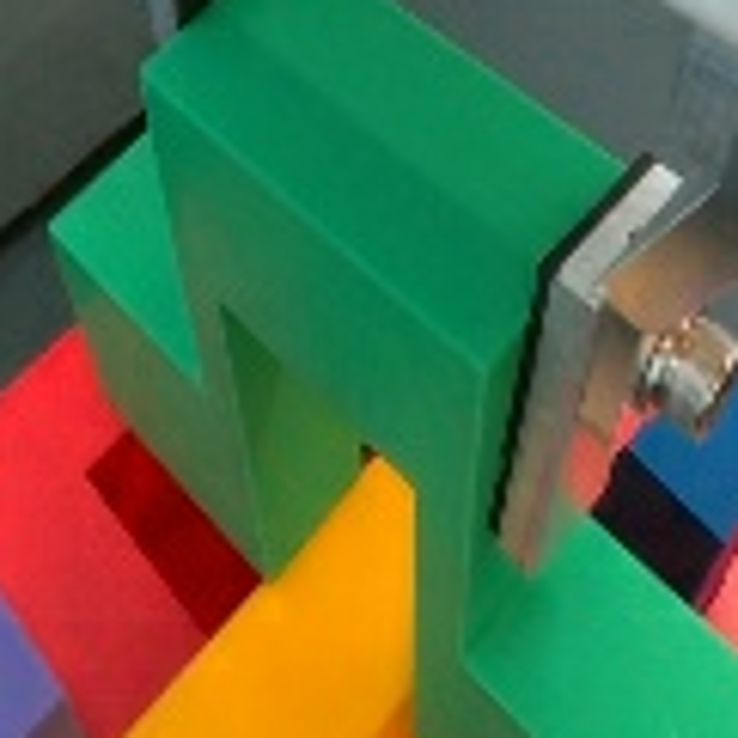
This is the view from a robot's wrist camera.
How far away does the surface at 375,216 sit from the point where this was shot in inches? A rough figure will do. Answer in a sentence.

The camera is 5 inches from the surface at 375,216.

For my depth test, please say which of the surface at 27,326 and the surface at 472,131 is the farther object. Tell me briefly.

Probably the surface at 27,326.

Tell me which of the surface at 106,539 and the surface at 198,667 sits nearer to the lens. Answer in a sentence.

The nearer one is the surface at 198,667.

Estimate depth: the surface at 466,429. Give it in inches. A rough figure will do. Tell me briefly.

Roughly 5 inches.

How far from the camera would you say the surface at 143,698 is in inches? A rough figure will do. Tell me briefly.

Roughly 9 inches from the viewpoint.

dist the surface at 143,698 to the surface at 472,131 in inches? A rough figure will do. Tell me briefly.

~6 inches

